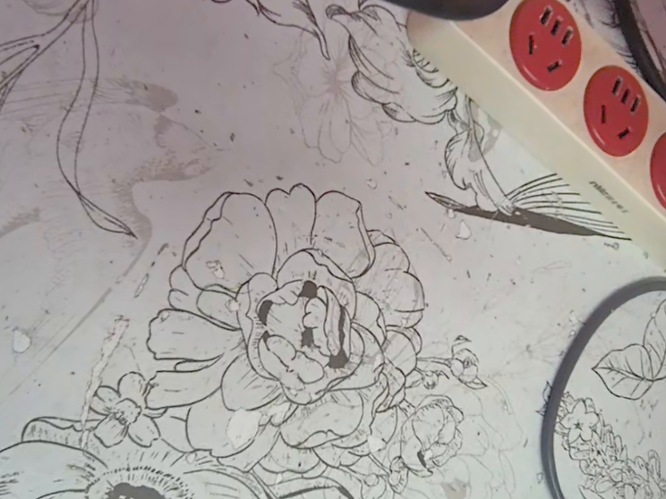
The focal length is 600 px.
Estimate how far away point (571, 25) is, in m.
0.254
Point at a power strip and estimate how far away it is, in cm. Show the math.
Position in the image: (527, 58)
Edges: (585, 191), (664, 102)
Size in pixels = sqrt((664 - 585)^2 + (191 - 102)^2) = 119 px
Physical size: about 5.2 cm
Distance = focal length * physical size / size in pixels = 600 * 5.2 / 119 = 26.2 cm
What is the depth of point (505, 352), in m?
0.270
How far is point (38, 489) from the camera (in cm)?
19.5
